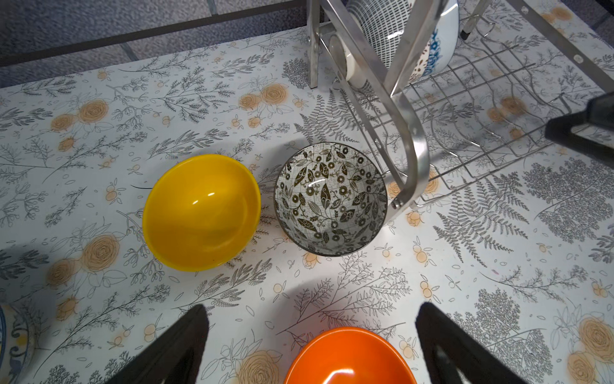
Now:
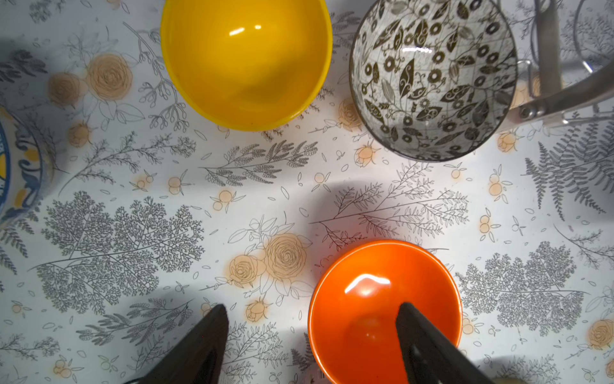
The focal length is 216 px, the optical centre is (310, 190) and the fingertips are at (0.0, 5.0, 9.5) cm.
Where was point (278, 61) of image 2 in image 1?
[229, 210]
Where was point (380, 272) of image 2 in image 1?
[341, 364]
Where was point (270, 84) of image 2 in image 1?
[226, 226]
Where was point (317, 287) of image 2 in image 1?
out of view
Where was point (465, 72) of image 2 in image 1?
[359, 185]
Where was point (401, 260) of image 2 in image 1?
[354, 346]
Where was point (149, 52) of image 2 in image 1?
[134, 225]
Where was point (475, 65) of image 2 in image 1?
[362, 180]
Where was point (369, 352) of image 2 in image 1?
out of view
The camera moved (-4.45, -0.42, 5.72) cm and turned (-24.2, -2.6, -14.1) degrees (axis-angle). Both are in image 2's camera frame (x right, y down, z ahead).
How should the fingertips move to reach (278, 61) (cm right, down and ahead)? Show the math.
Match in image 1: (229, 210)
Lens distortion: small, but non-square pixels can throw off triangulation
Depth by eye ≈ 18.5 cm
Right of the camera ≈ -2.8 cm
Down from the camera ≈ -10.4 cm
From the fingertips = (right, down, depth) − fingertips = (-2.8, -10.4, 18.5) − (0.0, 5.0, 9.5) = (-2.8, -15.4, 9.0) cm
Would closing now pinch that exact spot? no
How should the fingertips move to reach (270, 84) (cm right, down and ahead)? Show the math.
Match in image 1: (226, 226)
Lens distortion: small
With the camera's turn undone = (226, 226) rotated by (24.2, 2.6, 14.1) degrees = (239, 113)
Shift in x = 239 − 270 = -31 px
Pixels from centre = 239 − 310 = -71 px
Depth = (focal length × move right − pixels from centre × move ahead) / shift = (216 × (-4.45) − (-71) × 5.72) / (-31) = (-961.2 − (-406.12)) / (-31) = -555.08 / (-31) = 17.9 cm
Right of the camera ≈ -3.3 cm
Down from the camera ≈ -8.2 cm
From the fingertips = (right, down, depth) − fingertips = (-3.3, -8.2, 17.9) − (0.0, 5.0, 9.5) = (-3.3, -13.2, 8.4) cm
Would closing now pinch that exact spot? no
